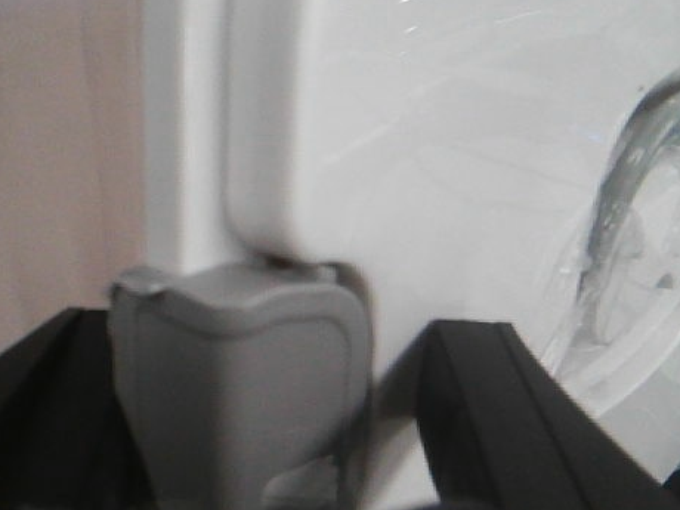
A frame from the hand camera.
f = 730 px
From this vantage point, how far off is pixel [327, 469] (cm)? Approximately 10.8 cm
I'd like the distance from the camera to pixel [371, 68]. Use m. Approximately 0.099 m
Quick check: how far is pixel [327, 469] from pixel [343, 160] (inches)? Approximately 1.7 in
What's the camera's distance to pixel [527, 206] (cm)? Approximately 14.7 cm
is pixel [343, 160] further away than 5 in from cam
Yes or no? No
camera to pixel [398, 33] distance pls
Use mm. Approximately 101 mm
